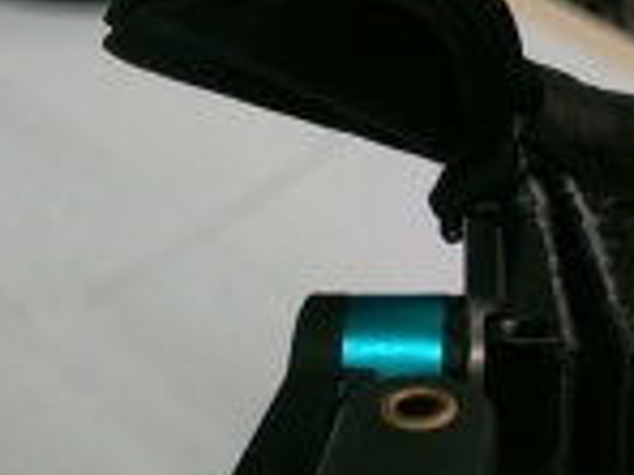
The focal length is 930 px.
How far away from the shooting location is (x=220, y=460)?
0.20 meters

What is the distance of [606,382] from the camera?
7.8 cm

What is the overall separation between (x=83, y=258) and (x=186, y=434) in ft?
0.18

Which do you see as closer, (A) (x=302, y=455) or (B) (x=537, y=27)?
(A) (x=302, y=455)

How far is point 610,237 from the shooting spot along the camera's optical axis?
9.1cm

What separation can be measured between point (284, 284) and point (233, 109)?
0.07m

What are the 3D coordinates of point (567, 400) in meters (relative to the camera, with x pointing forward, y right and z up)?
(0.078, 0.022, -0.014)

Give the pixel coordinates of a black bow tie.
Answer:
[404, 53]

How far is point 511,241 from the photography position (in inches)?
3.80

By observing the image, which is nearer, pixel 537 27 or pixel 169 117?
pixel 169 117

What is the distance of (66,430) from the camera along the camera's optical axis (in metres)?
0.20

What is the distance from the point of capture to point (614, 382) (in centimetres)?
7.6

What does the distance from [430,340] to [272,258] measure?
0.16m

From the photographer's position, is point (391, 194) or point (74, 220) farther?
point (391, 194)

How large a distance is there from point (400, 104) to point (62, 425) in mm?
110

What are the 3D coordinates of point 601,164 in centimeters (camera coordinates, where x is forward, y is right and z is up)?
(12.1, 3.8, 1.0)

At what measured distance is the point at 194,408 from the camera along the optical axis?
8.11 inches

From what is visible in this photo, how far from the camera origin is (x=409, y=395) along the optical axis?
6.9 cm
